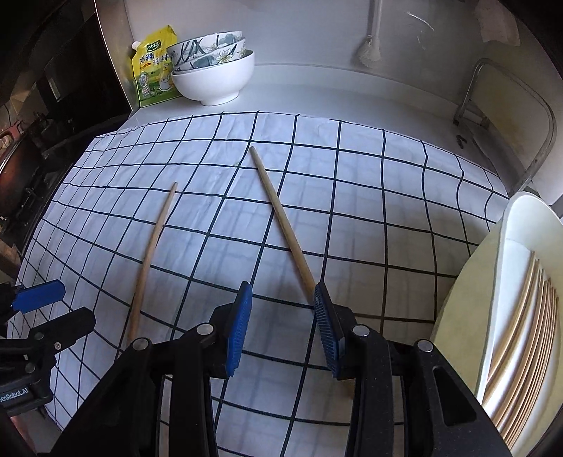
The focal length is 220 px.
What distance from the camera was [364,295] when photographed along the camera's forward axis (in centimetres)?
14.2

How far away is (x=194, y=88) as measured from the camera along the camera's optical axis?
239 mm

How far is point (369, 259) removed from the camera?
0.154m

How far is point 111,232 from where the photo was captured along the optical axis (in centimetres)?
17.7

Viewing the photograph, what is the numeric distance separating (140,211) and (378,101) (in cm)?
38.9

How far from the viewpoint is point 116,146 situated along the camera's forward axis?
0.255 metres

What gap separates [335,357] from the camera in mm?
71

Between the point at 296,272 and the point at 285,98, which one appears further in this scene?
the point at 285,98

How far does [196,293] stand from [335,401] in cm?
12.3

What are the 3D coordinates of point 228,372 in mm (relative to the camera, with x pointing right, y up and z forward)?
(-20, -49, 67)

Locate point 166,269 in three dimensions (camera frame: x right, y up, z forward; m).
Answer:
(-0.094, -0.023, 0.156)

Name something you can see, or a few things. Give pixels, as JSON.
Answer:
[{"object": "white tray", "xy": [521, 225]}]

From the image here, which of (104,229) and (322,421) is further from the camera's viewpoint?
(104,229)

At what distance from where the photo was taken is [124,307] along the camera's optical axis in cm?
13.9

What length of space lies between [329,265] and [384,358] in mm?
96

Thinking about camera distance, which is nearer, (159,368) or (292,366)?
(159,368)

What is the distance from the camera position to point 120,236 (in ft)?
0.568
